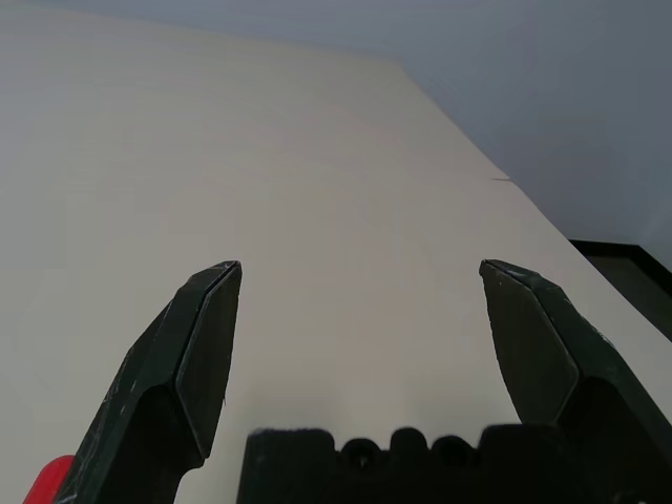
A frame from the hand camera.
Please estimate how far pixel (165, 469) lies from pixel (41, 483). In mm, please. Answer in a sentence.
Pixel (41, 483) lies at a distance from pixel (165, 469) of about 92 mm.
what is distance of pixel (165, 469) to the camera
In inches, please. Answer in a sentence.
Relative to the camera, pixel (165, 469) sits at a depth of 3.1 in.
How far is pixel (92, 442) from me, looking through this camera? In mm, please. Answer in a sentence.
Pixel (92, 442) appears at a camera distance of 65 mm.
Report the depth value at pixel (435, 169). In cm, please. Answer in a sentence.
Pixel (435, 169) sits 44.2 cm from the camera.
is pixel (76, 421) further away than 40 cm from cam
no
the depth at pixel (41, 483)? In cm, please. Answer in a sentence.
The estimated depth of pixel (41, 483) from the camera is 13.5 cm.
